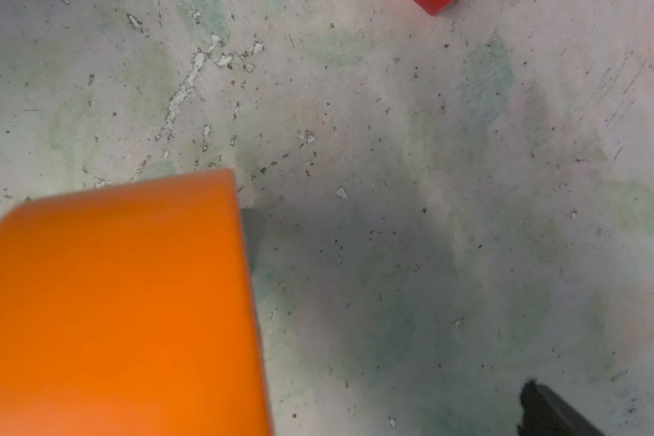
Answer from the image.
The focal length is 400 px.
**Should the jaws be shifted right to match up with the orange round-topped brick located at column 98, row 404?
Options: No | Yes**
No

